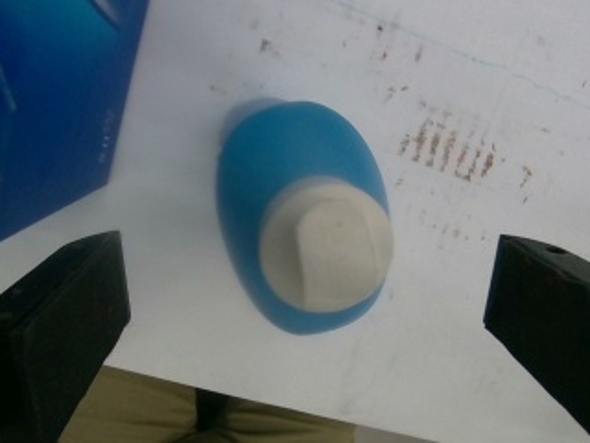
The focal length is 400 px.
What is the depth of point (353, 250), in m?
0.086
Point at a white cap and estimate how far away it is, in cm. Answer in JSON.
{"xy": [327, 233], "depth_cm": 8.4}
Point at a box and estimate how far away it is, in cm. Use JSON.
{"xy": [2, 72], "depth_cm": 11.1}
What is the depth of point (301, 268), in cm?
8.7
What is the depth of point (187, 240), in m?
0.278
